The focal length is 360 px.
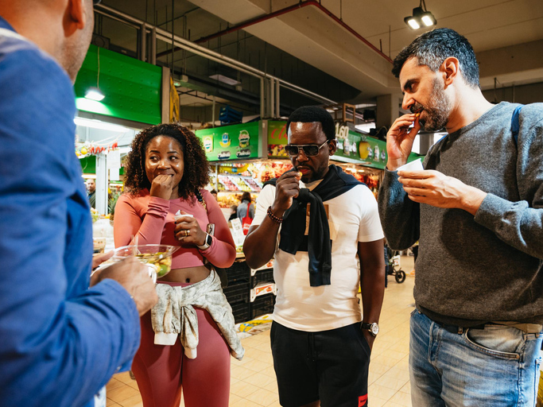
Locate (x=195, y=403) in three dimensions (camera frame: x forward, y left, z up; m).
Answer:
(1.72, 0.36, -0.95)

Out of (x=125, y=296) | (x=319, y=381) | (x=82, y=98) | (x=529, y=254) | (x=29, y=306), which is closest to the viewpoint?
(x=29, y=306)

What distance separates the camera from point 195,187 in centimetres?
217

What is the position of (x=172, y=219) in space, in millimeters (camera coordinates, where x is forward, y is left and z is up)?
(1911, 520, -86)

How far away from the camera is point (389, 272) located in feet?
24.8

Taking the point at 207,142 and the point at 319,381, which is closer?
the point at 319,381

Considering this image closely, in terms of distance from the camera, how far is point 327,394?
1.68m

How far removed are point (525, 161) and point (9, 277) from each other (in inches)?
56.0

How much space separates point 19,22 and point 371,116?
1224 cm

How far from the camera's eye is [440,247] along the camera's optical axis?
1402mm

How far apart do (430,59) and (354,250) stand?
0.95m

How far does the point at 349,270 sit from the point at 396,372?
249 cm

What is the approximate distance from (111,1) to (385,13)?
5.59m

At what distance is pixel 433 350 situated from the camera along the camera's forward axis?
1.40 metres

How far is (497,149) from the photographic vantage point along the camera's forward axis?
130cm

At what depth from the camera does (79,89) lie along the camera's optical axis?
4520 mm

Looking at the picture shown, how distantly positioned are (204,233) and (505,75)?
34.3 feet

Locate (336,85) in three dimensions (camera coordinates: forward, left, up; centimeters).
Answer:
(1249, -225, 408)

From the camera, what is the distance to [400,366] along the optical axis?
382 cm

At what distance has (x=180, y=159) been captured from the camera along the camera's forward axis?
6.68 feet

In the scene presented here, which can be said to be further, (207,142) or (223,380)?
(207,142)

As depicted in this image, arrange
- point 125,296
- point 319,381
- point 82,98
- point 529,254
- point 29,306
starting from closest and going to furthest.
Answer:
point 29,306
point 125,296
point 529,254
point 319,381
point 82,98
